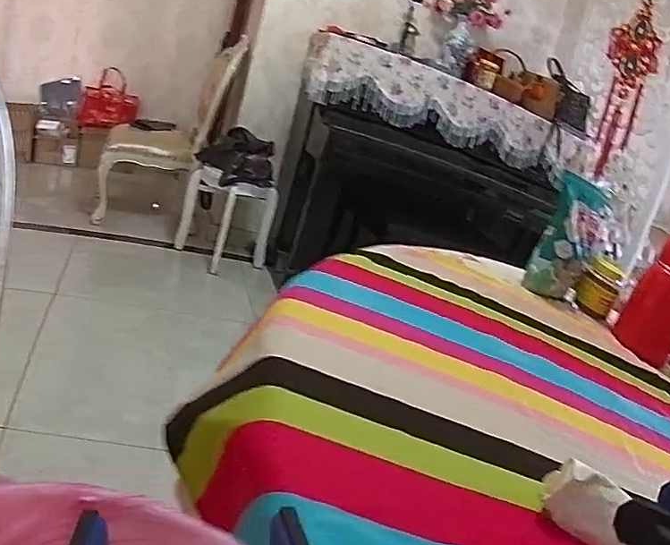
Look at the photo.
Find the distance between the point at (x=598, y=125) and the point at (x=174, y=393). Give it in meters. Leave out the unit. 2.621
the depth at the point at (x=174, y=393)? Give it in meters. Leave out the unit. 1.623
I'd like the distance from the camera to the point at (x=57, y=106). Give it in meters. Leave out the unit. 3.446
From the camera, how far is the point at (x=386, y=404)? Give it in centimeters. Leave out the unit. 46.0
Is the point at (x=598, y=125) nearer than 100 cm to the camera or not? No.
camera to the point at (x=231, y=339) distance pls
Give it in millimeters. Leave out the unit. 2048
